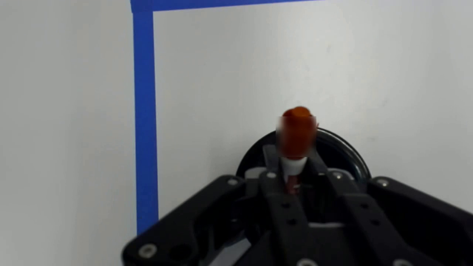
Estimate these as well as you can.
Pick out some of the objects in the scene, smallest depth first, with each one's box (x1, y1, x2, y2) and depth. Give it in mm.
1. black bowl: [236, 128, 371, 183], 204 mm
2. blue tape: [133, 11, 158, 234], 295 mm

